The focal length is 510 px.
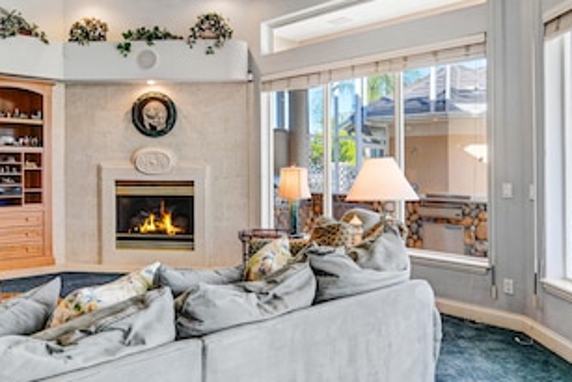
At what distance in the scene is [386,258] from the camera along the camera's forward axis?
2.27 meters

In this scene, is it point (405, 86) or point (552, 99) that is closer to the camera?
point (552, 99)

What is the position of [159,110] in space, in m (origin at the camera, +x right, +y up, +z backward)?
(-1.51, 0.95, -5.82)

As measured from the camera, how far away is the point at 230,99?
583cm

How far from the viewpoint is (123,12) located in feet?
19.3

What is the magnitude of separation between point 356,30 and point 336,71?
2.41ft

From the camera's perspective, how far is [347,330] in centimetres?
198

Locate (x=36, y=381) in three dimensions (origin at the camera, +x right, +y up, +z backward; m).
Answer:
(-0.60, -0.45, -1.21)

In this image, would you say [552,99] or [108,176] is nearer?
[552,99]

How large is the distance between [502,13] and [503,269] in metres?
1.91

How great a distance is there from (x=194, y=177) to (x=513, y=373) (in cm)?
374

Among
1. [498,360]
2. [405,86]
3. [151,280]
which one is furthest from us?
[405,86]

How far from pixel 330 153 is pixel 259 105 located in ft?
3.30

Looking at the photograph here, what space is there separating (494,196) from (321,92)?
2.12 meters

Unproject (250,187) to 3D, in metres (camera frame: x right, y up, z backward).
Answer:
(-0.43, 0.06, -5.84)

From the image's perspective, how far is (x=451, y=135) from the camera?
459cm

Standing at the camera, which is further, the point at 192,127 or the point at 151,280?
the point at 192,127

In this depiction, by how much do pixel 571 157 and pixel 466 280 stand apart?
1.25m

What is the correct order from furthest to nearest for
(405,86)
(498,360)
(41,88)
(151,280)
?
(41,88) > (405,86) > (498,360) > (151,280)

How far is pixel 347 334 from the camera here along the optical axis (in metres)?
1.98

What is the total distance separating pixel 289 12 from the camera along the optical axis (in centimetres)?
537

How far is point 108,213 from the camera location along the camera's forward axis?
586cm

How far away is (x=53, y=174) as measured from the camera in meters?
5.83
